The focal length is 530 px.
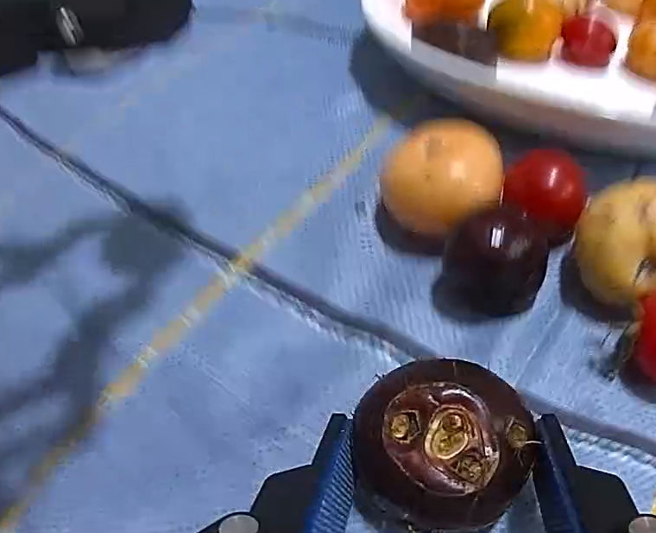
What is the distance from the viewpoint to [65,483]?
140 mm

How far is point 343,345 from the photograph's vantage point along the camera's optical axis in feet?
0.524

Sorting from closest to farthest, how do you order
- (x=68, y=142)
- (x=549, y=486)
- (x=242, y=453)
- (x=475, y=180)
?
1. (x=549, y=486)
2. (x=242, y=453)
3. (x=475, y=180)
4. (x=68, y=142)

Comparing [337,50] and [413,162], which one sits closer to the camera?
[413,162]

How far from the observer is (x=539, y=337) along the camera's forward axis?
0.150 m

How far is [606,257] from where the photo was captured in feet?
0.453

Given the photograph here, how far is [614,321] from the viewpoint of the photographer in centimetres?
14.9

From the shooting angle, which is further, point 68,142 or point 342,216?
point 68,142

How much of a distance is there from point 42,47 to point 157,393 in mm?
105

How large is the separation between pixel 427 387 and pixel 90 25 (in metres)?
0.112

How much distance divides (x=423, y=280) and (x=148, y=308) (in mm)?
96

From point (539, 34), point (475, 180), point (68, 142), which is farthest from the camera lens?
point (68, 142)

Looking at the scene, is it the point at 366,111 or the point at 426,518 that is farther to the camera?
the point at 366,111

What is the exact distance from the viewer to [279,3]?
35.8 centimetres

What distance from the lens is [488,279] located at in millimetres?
145

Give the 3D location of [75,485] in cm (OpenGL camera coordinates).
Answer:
(-8.0, -6.3, -14.0)

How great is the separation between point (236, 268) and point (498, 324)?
0.092 metres

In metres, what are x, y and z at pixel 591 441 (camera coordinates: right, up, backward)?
(0.070, -0.048, -0.125)

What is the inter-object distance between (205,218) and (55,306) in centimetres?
7.0

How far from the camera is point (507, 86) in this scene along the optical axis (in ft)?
0.572

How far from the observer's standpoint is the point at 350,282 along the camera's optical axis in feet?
0.576

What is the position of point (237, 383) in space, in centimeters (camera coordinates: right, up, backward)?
(-2.8, -3.4, -15.6)

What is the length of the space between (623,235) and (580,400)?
0.049 meters
